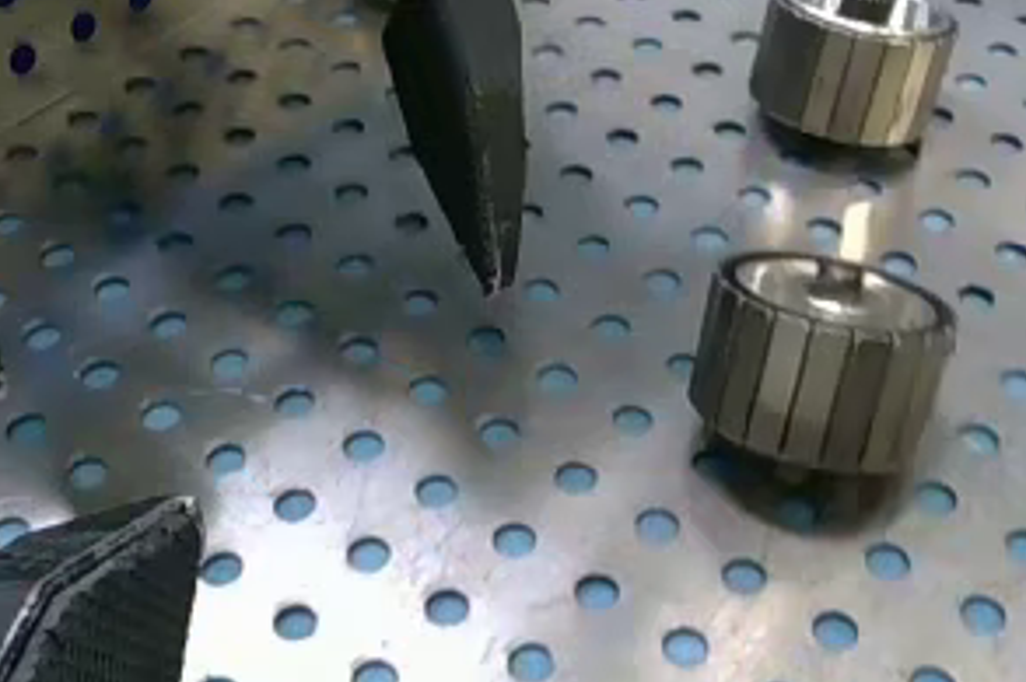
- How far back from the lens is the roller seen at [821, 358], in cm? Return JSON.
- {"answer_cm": 19}
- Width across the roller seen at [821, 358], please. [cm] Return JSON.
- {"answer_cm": 3}
